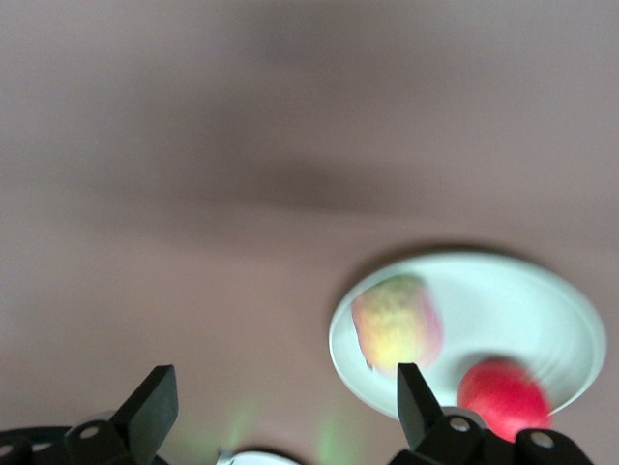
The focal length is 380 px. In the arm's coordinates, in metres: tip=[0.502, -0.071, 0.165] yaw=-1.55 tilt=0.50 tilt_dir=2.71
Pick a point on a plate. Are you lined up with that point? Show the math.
Plate: at (527, 305)
Where the gripper would land: (345, 198)
Gap right in the picture ≈ 0.160 m
Gap up in the picture ≈ -0.083 m
Picture right, in the arm's axes = (cos(yaw), sin(yaw)) = (cos(-1.55), sin(-1.55)) = (0.021, -1.000)
Picture up, in the arm's axes = (-sin(yaw), cos(yaw)) = (1.000, 0.021)
Move = gap right · picture right + gap up · picture up = 0.160 · (0.021, -1.000) + (-0.083) · (1.000, 0.021) = (-0.080, -0.162) m
Goal = tip + move = (0.502, -0.071) + (-0.080, -0.162) = (0.422, -0.233) m
Distance to move = √((-0.080)² + (-0.162)²) = 0.181 m
Lined up (within 0.02 m)? 0.181 ≥ 0.02, so no
